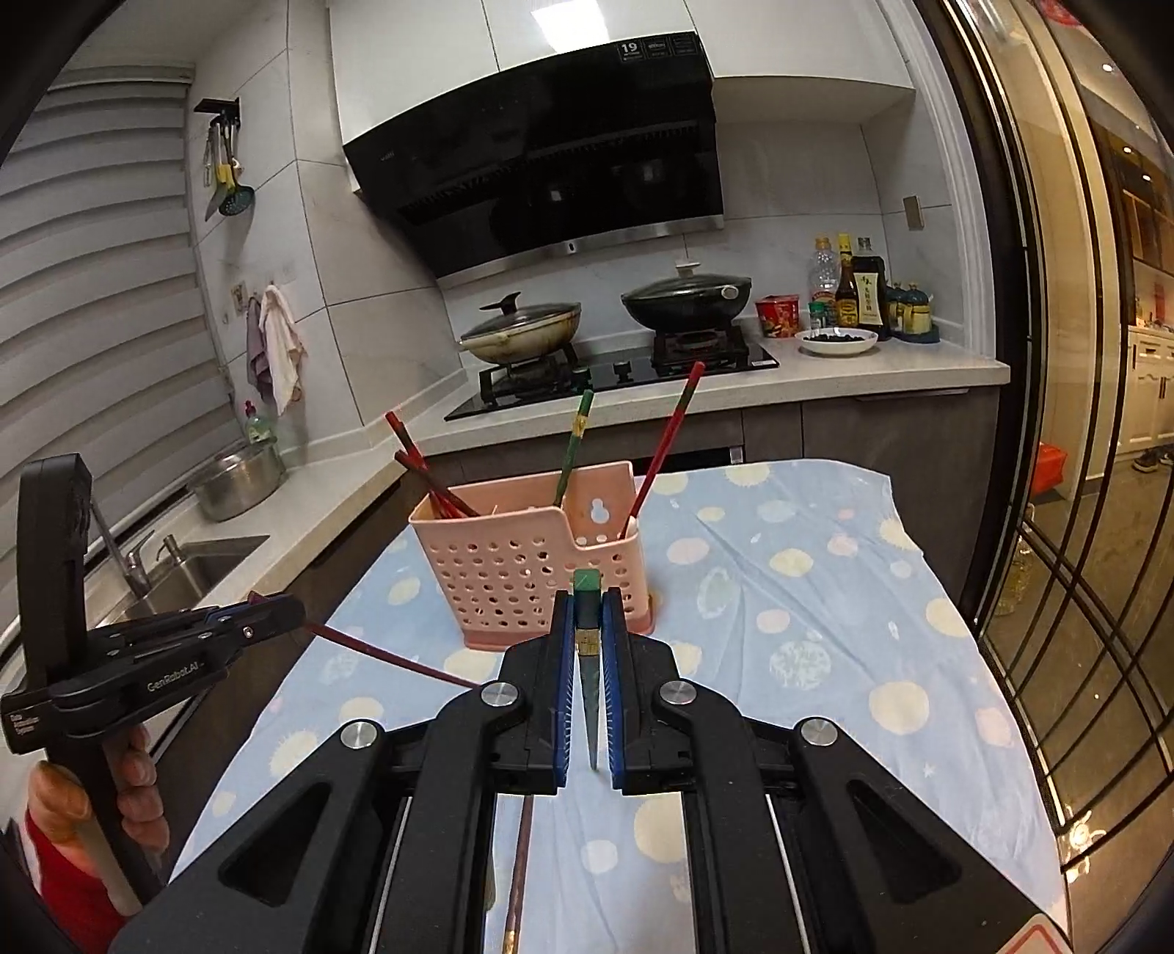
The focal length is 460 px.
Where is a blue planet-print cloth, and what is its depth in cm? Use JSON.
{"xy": [797, 597], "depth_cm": 38.2}
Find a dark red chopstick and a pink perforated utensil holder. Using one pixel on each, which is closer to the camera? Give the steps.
Dark red chopstick: at (698, 365), depth ≈ 32.5 cm
Pink perforated utensil holder: at (499, 564), depth ≈ 36.1 cm
Depths: 32.5 < 36.1
Closer: dark red chopstick
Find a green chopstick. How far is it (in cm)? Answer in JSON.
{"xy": [572, 448], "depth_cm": 37.3}
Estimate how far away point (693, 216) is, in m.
1.079
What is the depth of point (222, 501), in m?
0.785
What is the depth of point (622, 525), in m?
0.401
